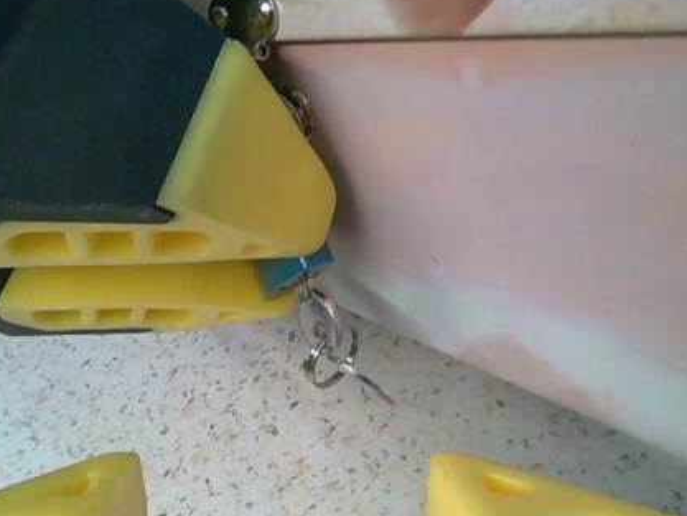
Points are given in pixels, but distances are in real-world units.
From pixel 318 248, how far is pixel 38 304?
5.7 centimetres

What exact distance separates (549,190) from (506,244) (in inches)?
0.64

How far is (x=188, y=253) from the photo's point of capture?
0.113 metres

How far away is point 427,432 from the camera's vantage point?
0.703ft

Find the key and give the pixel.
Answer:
(328, 345)

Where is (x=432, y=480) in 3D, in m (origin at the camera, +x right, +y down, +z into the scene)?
(0.012, 0.031, 0.091)

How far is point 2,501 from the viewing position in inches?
2.84

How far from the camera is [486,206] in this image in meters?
0.110

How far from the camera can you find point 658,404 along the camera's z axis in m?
0.109

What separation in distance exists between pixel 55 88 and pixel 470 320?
0.291 ft

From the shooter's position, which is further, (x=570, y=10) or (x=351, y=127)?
(x=351, y=127)

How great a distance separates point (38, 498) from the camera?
7.3 centimetres

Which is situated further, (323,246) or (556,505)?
(323,246)

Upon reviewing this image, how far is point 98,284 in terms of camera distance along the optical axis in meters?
0.127

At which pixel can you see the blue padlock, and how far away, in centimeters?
(282, 276), 13.2 centimeters

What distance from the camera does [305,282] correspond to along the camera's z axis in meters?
0.140

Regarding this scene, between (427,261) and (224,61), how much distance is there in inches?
2.21

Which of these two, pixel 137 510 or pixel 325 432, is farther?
pixel 325 432

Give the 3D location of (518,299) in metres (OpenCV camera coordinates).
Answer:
(0.031, 0.007, 0.119)
